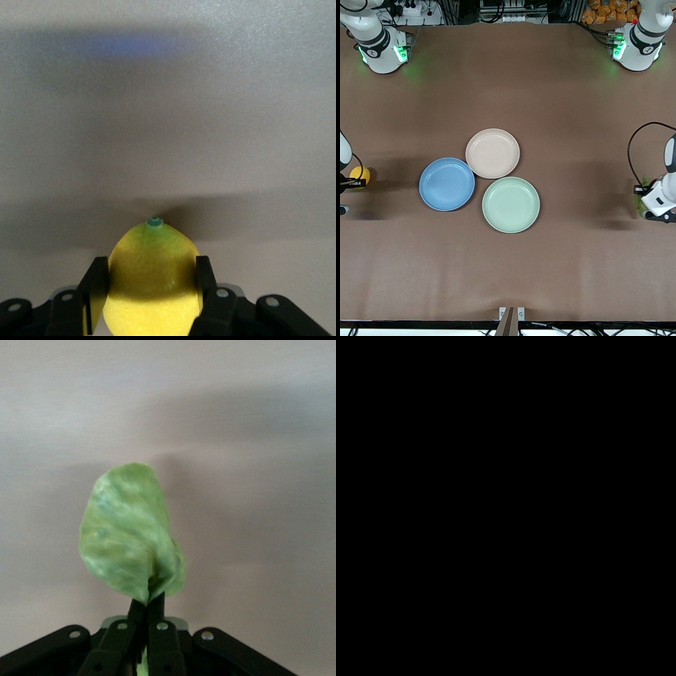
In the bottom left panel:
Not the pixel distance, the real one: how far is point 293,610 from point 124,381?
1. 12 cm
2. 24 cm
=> 2
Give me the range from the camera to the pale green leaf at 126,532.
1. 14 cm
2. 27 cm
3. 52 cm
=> 1
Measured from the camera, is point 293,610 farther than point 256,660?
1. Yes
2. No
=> 1
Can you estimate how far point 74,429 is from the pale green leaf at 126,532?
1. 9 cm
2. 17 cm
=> 1
